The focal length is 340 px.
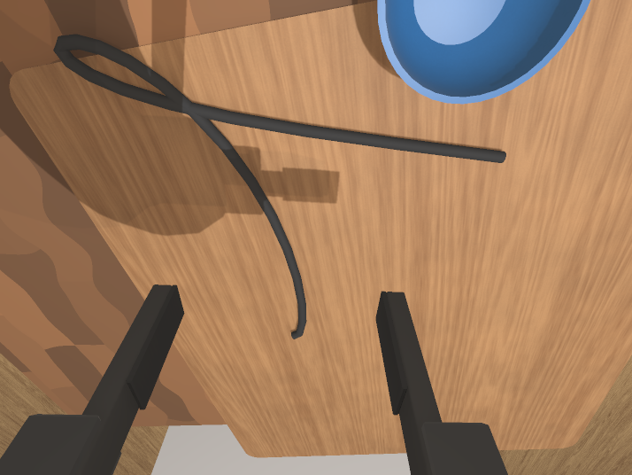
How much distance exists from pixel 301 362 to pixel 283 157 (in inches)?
8.40

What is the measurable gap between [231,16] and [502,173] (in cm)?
17.5

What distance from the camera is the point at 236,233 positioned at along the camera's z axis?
244 millimetres

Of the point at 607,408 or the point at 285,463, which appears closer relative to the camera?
the point at 285,463

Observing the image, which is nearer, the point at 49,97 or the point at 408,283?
the point at 49,97

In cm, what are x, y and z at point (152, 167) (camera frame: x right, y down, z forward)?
(-10.3, -4.4, 21.6)

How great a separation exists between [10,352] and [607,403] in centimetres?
232.5

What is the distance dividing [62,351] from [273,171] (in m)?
0.30

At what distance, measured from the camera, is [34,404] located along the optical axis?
1.92m

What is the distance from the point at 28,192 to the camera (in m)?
0.23

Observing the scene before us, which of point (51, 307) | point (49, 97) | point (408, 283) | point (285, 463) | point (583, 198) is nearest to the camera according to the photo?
point (49, 97)

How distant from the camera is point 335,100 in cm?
18.8

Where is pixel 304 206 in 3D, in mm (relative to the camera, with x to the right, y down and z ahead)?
(-7, -20, 229)

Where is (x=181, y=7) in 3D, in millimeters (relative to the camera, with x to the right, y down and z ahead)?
(-65, -111, 166)

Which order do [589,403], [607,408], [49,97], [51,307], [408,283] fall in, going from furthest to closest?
[607,408]
[589,403]
[51,307]
[408,283]
[49,97]

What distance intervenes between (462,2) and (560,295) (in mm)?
227

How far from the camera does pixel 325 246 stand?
0.815ft

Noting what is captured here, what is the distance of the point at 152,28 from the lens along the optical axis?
0.564ft

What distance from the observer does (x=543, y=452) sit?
2044 millimetres

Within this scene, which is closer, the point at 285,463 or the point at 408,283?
the point at 408,283

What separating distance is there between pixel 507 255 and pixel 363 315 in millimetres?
120

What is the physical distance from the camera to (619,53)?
169 millimetres

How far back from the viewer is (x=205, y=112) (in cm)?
18.8
